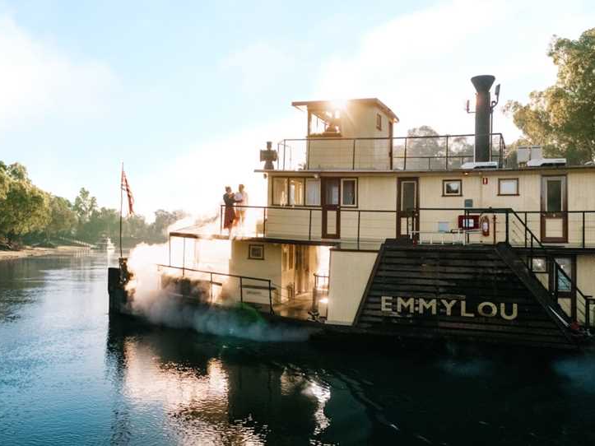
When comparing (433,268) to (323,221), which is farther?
(323,221)

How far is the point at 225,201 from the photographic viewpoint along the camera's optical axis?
20186 mm

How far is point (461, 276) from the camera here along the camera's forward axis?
1501cm

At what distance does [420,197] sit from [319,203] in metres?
3.72

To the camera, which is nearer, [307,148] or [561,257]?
[561,257]

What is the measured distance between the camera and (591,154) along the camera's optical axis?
45225 mm

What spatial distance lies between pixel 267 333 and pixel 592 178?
1254cm

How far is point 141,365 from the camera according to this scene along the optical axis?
1708 cm

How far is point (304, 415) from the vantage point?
12.9 metres

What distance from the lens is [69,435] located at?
11.7 metres

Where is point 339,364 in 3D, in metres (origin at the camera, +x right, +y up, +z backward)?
(1.36, -4.61, -16.74)

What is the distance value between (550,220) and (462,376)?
6.38 meters

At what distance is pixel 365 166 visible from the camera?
2078cm

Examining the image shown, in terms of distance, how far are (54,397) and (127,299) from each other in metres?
10.3

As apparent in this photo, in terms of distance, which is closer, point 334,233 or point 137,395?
point 137,395

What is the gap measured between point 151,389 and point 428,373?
838cm

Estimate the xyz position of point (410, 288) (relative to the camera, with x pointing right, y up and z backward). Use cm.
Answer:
(336, -195, -1543)

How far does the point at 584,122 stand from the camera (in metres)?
39.1

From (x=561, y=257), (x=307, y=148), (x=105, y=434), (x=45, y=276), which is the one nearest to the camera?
(x=105, y=434)

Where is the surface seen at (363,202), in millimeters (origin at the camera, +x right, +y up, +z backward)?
(2454, 754, -19290)

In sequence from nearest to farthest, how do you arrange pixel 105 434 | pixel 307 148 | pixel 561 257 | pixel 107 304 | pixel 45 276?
pixel 105 434 → pixel 561 257 → pixel 307 148 → pixel 107 304 → pixel 45 276

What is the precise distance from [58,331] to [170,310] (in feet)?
18.3

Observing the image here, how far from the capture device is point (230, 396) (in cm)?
1423
